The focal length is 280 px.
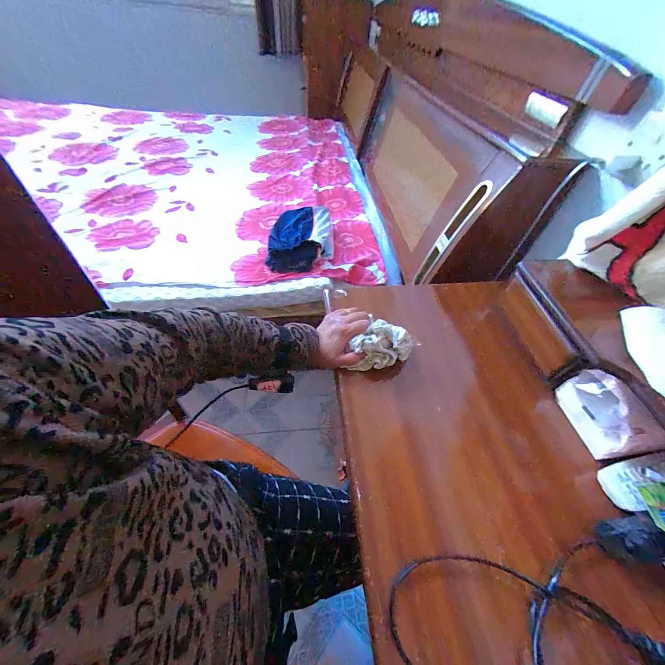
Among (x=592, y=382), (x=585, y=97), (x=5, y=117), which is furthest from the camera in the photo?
(x=5, y=117)

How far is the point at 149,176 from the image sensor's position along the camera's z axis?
1.225 meters

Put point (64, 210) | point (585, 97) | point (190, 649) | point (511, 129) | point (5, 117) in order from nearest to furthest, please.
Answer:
point (190, 649), point (585, 97), point (511, 129), point (64, 210), point (5, 117)

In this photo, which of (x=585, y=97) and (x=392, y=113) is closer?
(x=585, y=97)

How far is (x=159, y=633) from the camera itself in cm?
17.1

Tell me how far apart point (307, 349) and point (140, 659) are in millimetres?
313

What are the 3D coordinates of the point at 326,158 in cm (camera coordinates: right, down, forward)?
(-2.9, -84.8, 136.5)

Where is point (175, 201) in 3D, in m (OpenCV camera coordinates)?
(-0.629, -0.528, 1.123)

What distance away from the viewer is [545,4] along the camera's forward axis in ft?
3.885

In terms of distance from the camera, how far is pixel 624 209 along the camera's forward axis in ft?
1.156

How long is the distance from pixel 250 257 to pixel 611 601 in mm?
988

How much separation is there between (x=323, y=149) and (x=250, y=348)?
1551mm

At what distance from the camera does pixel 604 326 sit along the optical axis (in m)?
0.380

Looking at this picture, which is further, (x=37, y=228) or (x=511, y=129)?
(x=511, y=129)

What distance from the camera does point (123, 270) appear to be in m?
0.890

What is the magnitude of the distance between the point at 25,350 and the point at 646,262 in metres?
0.624

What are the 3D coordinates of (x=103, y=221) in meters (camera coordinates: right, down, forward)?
(-0.814, -0.394, 0.993)

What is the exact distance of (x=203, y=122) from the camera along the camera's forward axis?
5.265 ft

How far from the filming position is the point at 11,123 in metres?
1.370

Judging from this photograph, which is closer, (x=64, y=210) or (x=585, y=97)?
(x=585, y=97)

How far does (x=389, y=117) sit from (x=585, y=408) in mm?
1225

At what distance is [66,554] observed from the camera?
147 millimetres

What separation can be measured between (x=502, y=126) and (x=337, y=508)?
3.126ft
